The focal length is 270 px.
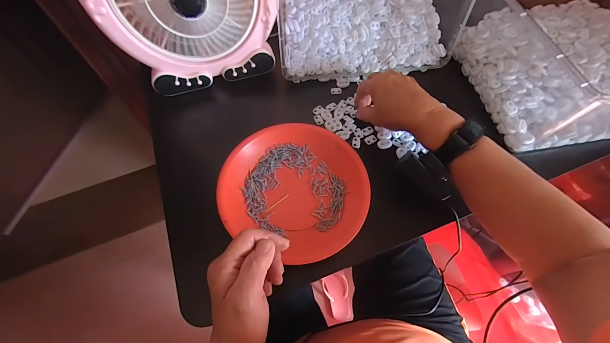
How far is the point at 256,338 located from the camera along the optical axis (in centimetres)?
22.0

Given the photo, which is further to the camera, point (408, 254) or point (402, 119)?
point (408, 254)

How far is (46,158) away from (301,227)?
1.491 m

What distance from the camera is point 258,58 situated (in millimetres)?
438

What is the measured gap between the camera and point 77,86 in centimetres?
120.4

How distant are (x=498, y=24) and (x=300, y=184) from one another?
0.437 meters

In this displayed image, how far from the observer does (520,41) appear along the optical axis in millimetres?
430

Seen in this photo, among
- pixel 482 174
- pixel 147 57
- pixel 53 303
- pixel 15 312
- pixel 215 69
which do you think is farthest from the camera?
pixel 53 303

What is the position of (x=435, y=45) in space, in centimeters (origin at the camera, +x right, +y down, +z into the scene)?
(23.0, -22.3, 47.4)

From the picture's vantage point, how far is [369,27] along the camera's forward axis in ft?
1.556

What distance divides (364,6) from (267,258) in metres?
0.461

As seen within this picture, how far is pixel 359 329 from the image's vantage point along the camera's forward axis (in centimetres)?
36.8

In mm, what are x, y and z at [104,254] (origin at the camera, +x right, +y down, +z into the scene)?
(-1014, 420, 1360)

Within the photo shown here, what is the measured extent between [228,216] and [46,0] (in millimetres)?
408

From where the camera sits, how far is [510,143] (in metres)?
0.407

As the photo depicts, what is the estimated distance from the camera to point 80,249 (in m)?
1.279

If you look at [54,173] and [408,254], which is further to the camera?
[54,173]

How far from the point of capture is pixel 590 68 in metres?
0.402

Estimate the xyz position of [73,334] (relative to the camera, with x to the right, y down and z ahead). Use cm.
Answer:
(-106.7, 75.2, 123.7)

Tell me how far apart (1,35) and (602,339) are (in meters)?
1.607

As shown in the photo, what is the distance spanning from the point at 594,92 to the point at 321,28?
1.186 feet

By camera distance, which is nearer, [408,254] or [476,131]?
[476,131]

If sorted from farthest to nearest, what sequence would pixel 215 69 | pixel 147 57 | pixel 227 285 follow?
pixel 215 69 > pixel 147 57 > pixel 227 285
